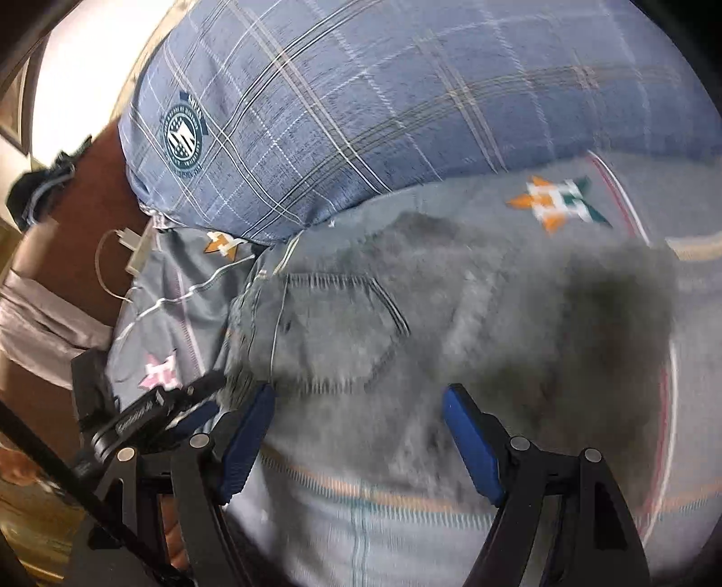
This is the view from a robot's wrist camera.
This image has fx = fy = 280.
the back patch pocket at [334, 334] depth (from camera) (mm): 248
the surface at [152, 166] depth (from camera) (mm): 394
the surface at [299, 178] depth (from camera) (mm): 360
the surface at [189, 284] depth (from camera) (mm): 437
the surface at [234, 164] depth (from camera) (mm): 366
